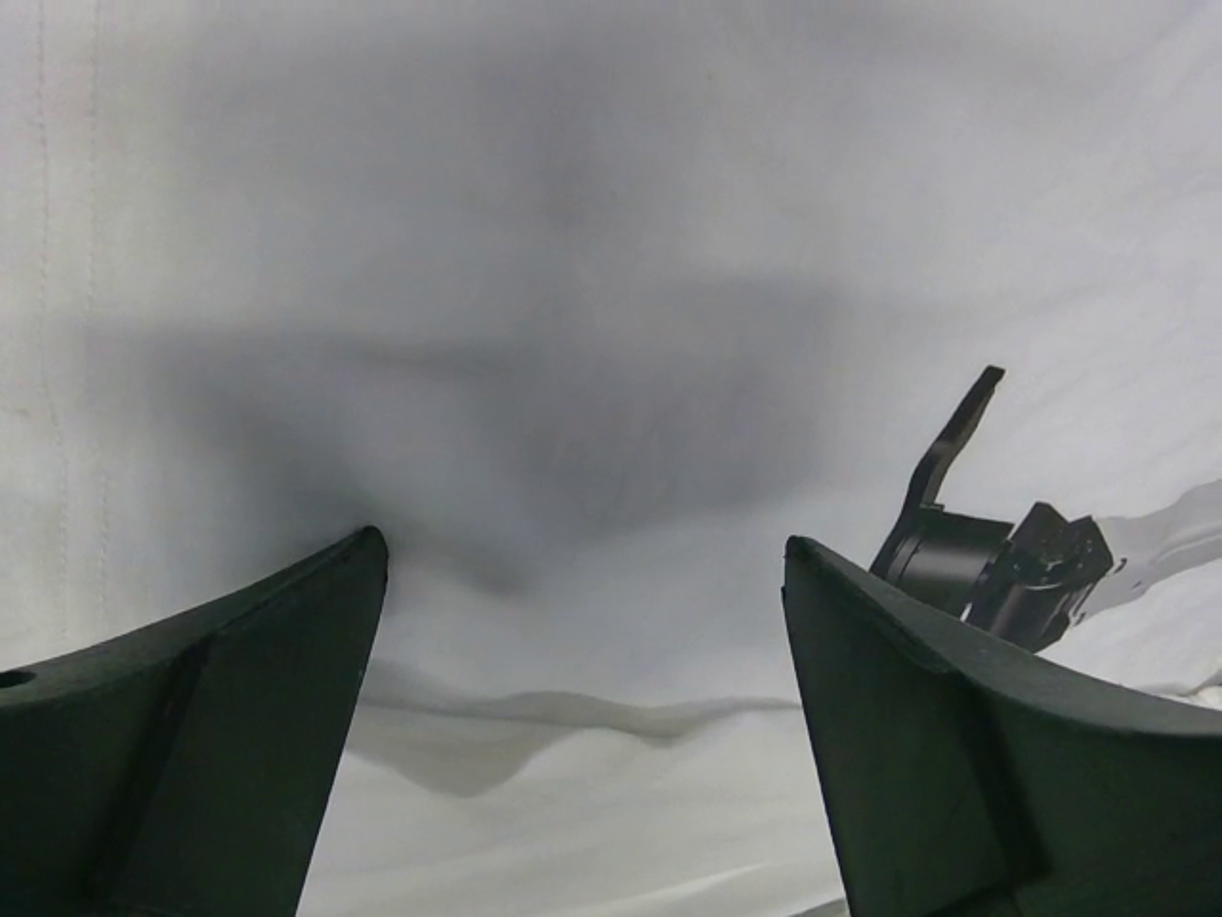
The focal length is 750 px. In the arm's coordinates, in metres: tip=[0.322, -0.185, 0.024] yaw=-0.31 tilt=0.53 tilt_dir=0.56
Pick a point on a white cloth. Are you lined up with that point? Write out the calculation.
White cloth: at (592, 297)
Going straight down, the gripper lands at: (557, 515)
Offset right in the image ≈ 0.008 m
Offset up in the image ≈ 0.048 m
Image right, in the arm's axes = (cos(yaw), sin(yaw)) = (cos(-0.31), sin(-0.31)) = (0.952, -0.305)
Image up, in the arm's axes = (-sin(yaw), cos(yaw)) = (0.305, 0.952)
Move = offset right × image right + offset up × image up = 0.008 × (0.952, -0.305) + 0.048 × (0.305, 0.952) = (0.022, 0.043) m
New position = tip + move = (0.322, -0.185) + (0.022, 0.043) = (0.344, -0.142) m
Length of the move = √(0.022² + 0.043²) = 0.048 m
Lined up (within 0.02 m)? 0.048 ≥ 0.02, so no
